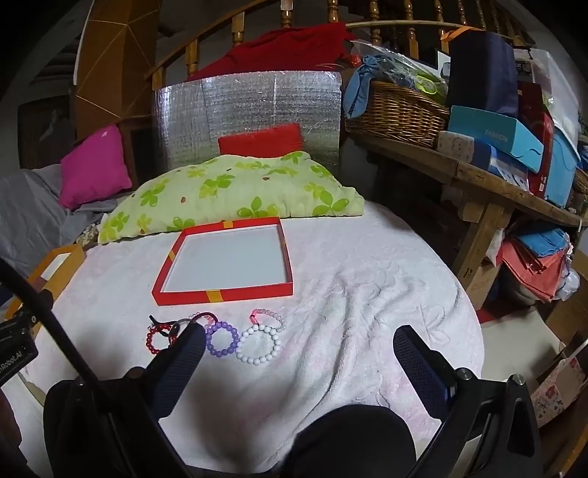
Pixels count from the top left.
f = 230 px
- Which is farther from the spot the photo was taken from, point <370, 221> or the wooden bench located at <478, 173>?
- point <370, 221>
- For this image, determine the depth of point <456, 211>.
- roughly 69.0 centimetres
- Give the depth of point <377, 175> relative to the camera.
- roughly 115.2 centimetres
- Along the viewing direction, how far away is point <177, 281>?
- roughly 42.0 centimetres
